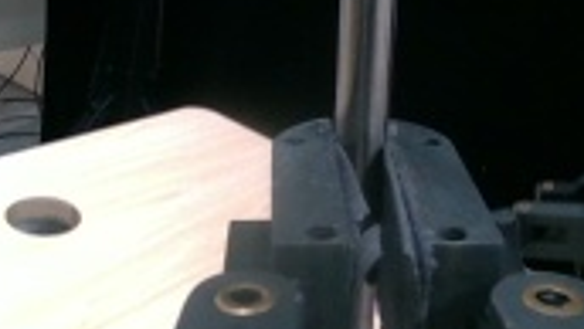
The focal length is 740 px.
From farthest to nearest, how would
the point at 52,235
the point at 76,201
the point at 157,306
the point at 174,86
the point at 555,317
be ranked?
the point at 174,86 → the point at 76,201 → the point at 52,235 → the point at 157,306 → the point at 555,317

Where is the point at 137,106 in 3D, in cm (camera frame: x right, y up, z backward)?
(-32.4, 12.2, -153.3)

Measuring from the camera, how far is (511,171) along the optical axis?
4.068ft

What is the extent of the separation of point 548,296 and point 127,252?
16.69 inches

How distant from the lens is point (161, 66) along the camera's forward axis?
1.516 m

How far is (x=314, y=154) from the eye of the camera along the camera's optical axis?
0.333ft

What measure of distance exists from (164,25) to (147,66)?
3.57 inches

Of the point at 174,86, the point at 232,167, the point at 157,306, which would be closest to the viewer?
the point at 157,306

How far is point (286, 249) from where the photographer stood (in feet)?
0.260

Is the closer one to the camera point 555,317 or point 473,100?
point 555,317

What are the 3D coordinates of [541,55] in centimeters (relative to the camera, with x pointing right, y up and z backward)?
(39.7, 17.4, -116.8)

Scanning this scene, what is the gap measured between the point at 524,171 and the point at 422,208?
1201 mm

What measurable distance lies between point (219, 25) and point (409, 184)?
145.5 cm

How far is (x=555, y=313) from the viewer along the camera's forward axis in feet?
0.229

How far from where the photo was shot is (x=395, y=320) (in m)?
0.089

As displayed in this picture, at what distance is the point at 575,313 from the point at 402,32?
4.097 feet

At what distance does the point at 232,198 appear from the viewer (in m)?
0.566

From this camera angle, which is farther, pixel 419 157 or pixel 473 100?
pixel 473 100

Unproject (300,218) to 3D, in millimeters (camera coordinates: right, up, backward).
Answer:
(1, -6, -84)

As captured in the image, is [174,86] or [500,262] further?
[174,86]

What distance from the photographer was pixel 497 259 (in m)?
0.078

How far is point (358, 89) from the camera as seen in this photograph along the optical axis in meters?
0.100

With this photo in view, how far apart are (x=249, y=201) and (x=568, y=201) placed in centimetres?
31.4
